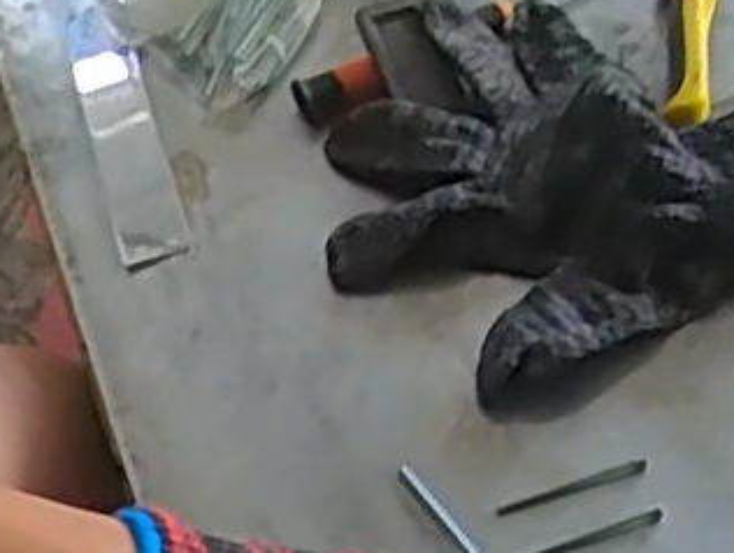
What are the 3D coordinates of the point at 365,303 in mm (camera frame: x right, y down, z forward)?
(0, 10, 514)

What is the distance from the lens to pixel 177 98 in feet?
1.962

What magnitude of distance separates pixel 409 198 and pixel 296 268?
4.9 centimetres

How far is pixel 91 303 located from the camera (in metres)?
0.531

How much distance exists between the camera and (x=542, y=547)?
0.446 metres

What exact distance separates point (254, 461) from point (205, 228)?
0.339 ft

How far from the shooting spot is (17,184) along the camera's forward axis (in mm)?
1610

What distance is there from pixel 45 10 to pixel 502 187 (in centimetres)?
22.5

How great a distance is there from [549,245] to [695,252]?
0.052 m

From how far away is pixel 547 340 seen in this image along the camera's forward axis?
47.3cm

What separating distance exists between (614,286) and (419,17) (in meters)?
0.147

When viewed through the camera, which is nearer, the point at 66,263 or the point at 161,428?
the point at 161,428

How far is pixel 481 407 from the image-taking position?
1.567 ft

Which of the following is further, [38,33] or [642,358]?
[38,33]

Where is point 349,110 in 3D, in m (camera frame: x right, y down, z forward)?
(-0.007, -0.064, 0.559)

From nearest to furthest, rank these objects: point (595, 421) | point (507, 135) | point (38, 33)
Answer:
point (595, 421), point (507, 135), point (38, 33)

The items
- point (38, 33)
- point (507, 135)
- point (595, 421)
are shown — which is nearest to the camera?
point (595, 421)

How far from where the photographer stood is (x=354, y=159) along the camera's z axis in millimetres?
551

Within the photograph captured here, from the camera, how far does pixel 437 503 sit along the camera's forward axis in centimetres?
46.0

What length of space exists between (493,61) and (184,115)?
0.126 m

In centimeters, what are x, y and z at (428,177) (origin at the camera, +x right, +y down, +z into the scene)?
(2.3, -3.6, 52.9)

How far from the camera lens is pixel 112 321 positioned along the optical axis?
526 millimetres
